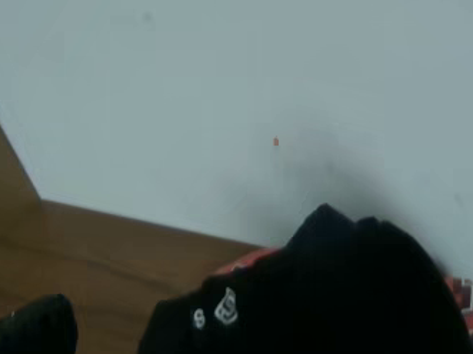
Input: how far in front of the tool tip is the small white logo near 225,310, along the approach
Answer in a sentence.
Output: Depth-wise, along the approach, the small white logo near 225,310 lies in front of the fingers by 15.8 cm.
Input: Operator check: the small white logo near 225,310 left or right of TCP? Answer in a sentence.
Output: Horizontally, the small white logo near 225,310 is offset from the gripper to the left.
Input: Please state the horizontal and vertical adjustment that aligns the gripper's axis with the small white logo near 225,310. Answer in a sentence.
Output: The alignment correction needed for the small white logo near 225,310 in the gripper frame is 4.7 cm to the left and 15.6 cm down.
